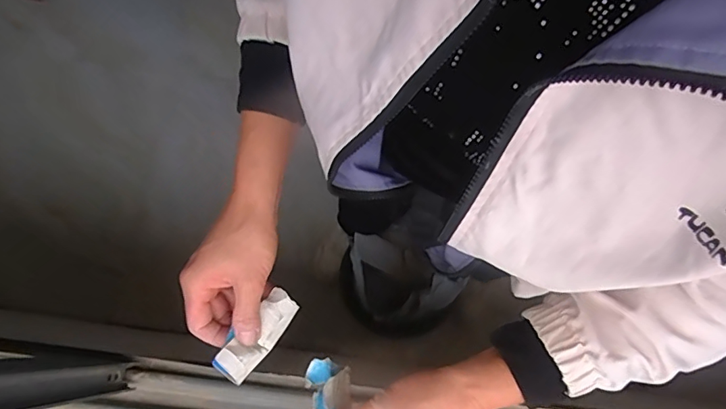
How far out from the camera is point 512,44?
0.253 m

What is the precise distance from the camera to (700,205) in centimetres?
23.5

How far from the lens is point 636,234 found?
0.852ft

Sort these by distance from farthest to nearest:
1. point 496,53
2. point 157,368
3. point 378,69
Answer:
point 157,368 > point 378,69 > point 496,53

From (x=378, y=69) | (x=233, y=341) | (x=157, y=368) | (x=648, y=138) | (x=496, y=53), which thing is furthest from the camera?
(x=157, y=368)

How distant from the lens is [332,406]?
42.2cm

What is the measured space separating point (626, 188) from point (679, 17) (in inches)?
3.54

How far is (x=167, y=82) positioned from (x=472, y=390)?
1.965 metres

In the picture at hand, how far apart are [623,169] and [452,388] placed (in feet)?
0.693

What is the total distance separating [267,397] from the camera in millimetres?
528

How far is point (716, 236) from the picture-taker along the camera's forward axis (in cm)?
22.8

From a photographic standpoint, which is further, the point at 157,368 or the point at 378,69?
the point at 157,368

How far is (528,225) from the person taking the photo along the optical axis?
0.298m

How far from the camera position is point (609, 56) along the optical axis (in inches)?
8.02

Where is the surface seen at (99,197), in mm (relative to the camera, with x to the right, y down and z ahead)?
(-907, -25, 1697)

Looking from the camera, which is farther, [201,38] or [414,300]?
[201,38]

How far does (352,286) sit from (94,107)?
1.346 metres

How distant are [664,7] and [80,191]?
6.033 ft

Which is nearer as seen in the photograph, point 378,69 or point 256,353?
point 378,69

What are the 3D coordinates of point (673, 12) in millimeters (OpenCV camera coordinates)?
(115, -71, 186)

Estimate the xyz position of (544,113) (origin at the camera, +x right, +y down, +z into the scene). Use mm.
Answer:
(93, -46, 255)

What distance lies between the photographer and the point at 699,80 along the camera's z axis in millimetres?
179

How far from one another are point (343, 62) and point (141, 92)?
190.2cm
